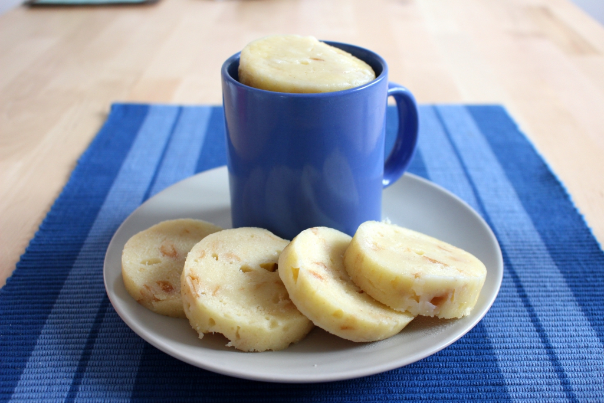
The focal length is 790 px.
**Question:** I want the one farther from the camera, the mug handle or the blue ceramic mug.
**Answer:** The mug handle.

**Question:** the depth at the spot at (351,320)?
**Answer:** Approximately 35.0 cm.

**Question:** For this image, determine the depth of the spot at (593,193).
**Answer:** Approximately 52.7 cm.

